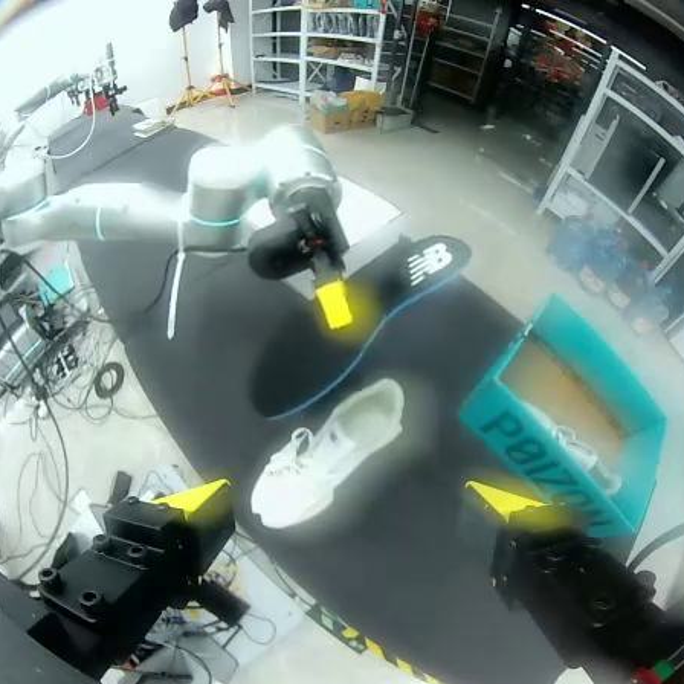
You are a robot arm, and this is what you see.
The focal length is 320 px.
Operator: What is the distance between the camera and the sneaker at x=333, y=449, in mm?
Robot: ~394 mm.
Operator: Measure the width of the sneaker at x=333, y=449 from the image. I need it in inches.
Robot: ~3.7 in.
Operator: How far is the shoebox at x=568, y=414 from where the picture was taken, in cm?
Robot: ~58.1 cm.
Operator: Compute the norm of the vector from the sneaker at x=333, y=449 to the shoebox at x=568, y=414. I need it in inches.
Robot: ~20.8 in.
